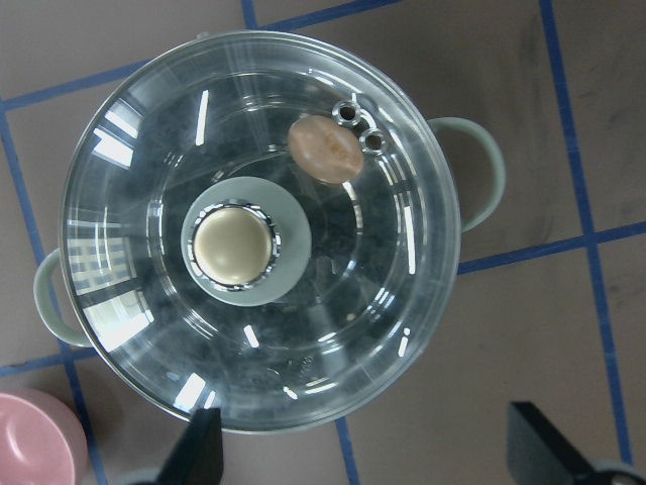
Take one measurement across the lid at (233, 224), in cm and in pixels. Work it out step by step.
Physical size ≈ 23.5 cm
Edge pixels: (67, 182), (452, 280)
Size in pixels = sqrt((452 - 67)^2 + (280 - 182)^2) = 397 px
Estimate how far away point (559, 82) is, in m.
0.38
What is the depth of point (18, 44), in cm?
40.9
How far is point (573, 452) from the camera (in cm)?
11.4
